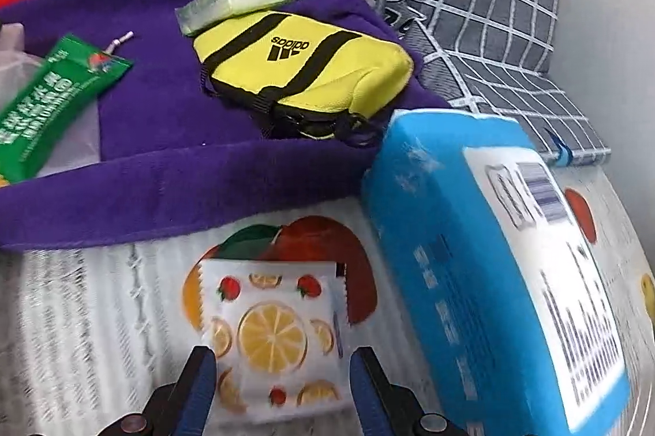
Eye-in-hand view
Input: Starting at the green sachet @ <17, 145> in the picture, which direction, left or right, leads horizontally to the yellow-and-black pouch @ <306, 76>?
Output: Right
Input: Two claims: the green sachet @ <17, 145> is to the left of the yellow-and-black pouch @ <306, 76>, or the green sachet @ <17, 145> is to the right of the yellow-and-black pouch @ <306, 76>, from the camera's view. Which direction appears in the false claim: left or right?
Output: Right
